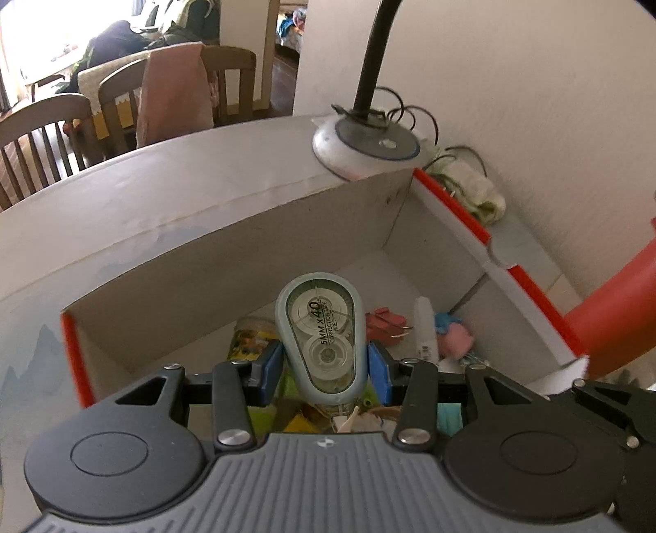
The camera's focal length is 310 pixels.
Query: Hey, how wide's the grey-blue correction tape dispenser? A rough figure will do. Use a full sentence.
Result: The grey-blue correction tape dispenser has a width of 39 mm.
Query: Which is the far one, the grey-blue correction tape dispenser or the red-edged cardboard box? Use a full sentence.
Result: Between the grey-blue correction tape dispenser and the red-edged cardboard box, the one lying at greater depth is the red-edged cardboard box.
